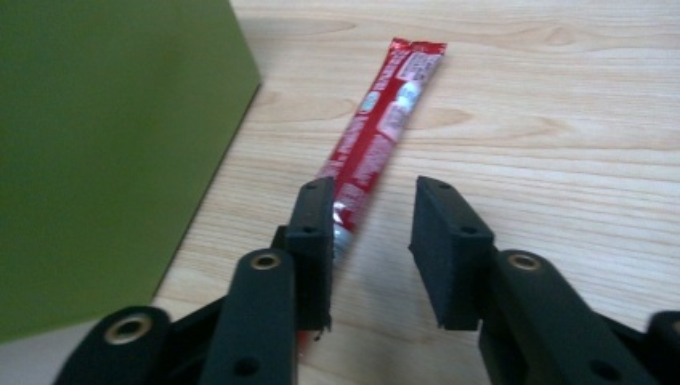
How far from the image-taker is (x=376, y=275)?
0.393ft

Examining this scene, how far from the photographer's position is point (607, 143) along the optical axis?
13.3 cm

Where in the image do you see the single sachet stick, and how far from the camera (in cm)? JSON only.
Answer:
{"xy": [374, 137], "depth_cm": 13.7}

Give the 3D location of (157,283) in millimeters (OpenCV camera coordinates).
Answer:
(-66, 33, 126)

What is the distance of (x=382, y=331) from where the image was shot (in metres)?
0.110

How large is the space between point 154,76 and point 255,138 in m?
0.056

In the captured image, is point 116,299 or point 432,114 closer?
point 116,299

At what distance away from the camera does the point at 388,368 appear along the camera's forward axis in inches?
4.09

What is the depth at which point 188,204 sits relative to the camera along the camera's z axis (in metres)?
0.138

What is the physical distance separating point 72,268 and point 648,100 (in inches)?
8.37

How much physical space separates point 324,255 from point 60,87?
0.078 m

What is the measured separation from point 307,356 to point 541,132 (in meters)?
0.124

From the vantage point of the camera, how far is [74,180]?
0.092 m

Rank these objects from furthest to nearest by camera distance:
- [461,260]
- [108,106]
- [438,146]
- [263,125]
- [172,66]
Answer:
1. [263,125]
2. [438,146]
3. [172,66]
4. [108,106]
5. [461,260]

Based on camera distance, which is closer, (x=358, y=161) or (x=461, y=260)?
(x=461, y=260)

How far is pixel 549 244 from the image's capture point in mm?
116

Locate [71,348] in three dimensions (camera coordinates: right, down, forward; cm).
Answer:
(-9.4, 5.5, 12.1)

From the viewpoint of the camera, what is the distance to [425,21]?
0.192 metres
